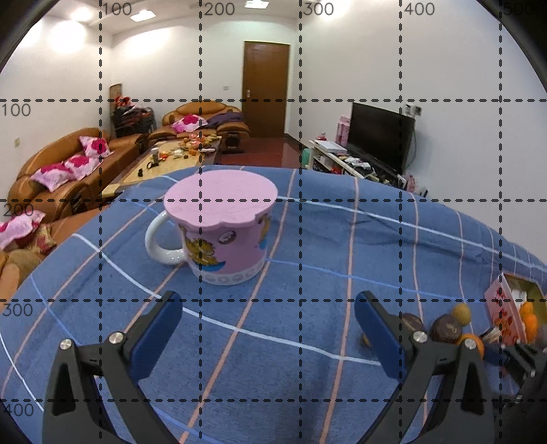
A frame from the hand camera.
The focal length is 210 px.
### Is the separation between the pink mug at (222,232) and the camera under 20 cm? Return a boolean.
True

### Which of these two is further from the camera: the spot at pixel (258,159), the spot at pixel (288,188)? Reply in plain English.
Looks like the spot at pixel (258,159).

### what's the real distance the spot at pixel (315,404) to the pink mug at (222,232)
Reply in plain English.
Just about 14.6 cm.

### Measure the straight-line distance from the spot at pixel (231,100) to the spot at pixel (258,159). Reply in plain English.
Straight line: 163.9 cm.

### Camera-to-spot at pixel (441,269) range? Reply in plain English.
It's roughly 20.6 cm from the lens.

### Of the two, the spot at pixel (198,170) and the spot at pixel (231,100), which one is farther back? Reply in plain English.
I think the spot at pixel (231,100).

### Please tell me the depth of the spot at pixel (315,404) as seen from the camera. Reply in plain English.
About 10.8 cm from the camera.

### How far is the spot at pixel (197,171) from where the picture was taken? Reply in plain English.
Close to 33.6 cm.

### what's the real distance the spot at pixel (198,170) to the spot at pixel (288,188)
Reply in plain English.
About 16.6 cm.

